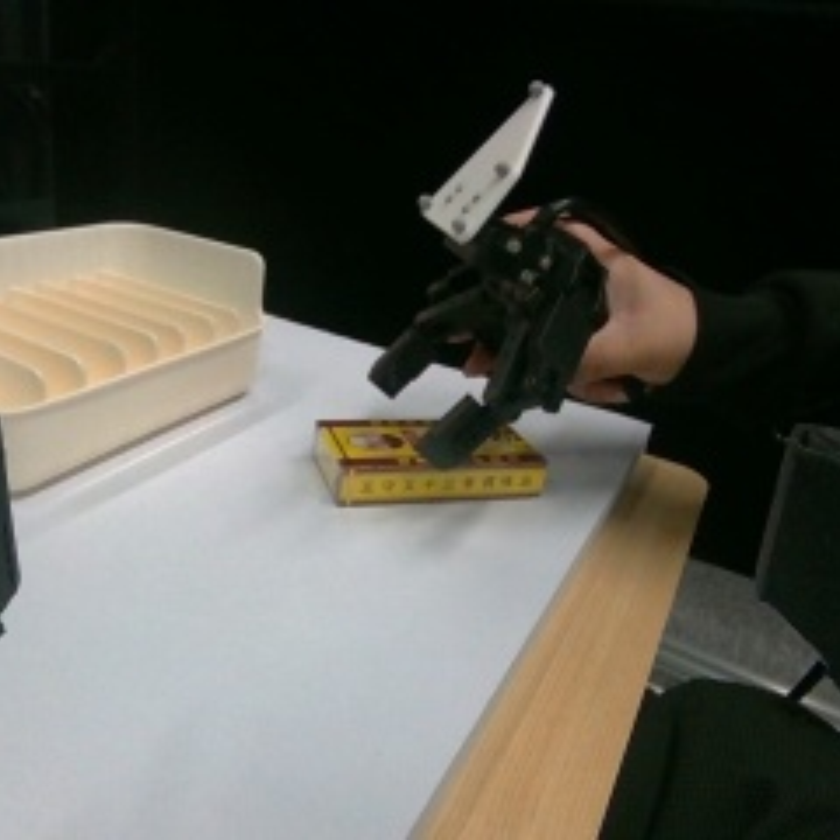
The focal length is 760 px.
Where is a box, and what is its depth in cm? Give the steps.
Location: (372, 467)
Edge pixels: (320, 462), (544, 462)
Apparent size = 544 - 320 = 224 px
Real size: about 12.7 cm
Distance from the camera = focal length * real size / apparent size = 760 * 12.7 / 224 = 43.1 cm
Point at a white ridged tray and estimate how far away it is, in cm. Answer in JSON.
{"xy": [82, 330], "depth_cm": 42.2}
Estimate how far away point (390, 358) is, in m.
0.453
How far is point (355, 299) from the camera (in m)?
1.470
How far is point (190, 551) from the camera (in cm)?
35.4
